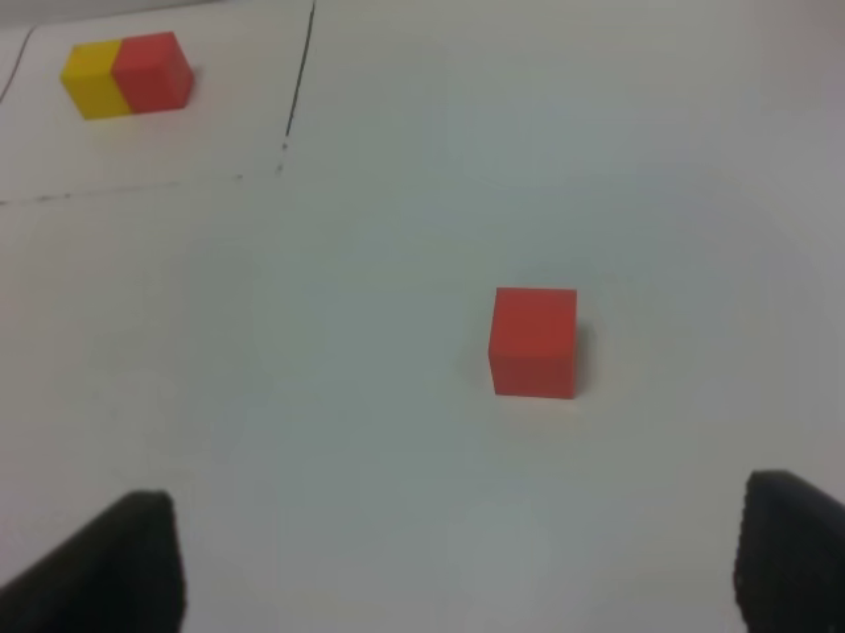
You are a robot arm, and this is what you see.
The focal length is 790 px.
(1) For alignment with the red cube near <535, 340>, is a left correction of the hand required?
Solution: No
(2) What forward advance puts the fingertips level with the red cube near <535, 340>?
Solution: 24.1 centimeters
